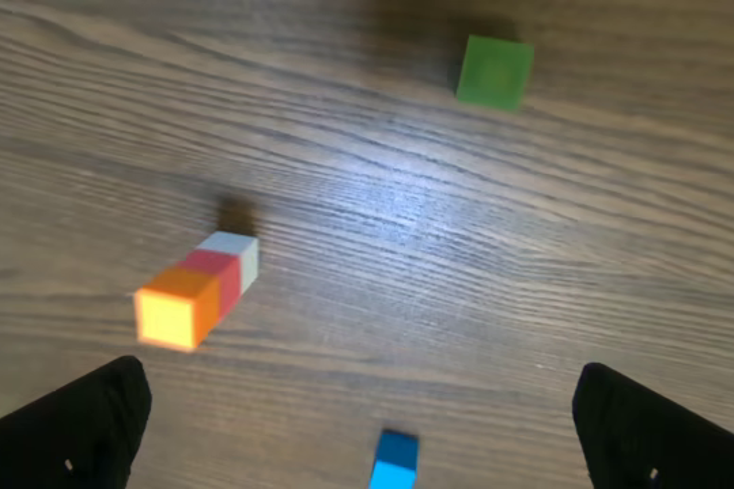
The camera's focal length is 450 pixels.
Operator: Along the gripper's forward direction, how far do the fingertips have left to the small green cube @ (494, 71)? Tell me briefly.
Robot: Estimated 0.138 metres.
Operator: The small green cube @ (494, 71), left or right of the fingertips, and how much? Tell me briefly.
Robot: From here, 0.048 metres to the right.
